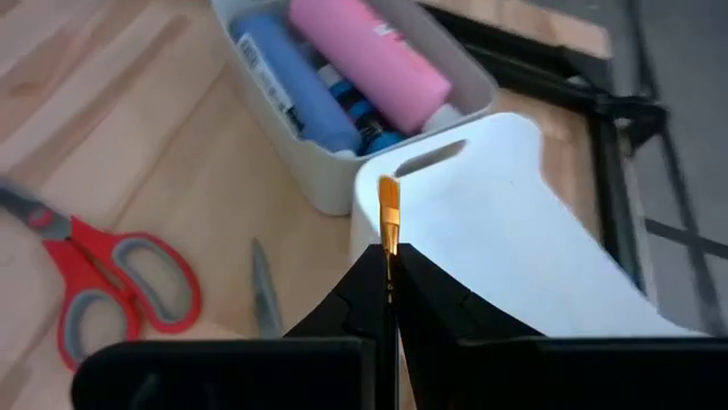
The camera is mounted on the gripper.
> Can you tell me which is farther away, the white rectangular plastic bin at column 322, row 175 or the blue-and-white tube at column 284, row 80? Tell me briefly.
My answer is the blue-and-white tube.
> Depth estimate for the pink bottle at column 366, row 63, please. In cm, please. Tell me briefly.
Roughly 26.9 cm from the viewpoint.
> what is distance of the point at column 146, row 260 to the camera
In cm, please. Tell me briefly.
Somewhere near 22.8 cm.
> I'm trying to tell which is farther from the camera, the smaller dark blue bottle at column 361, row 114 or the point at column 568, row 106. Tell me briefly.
The more distant is the point at column 568, row 106.
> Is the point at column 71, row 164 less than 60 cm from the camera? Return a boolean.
true
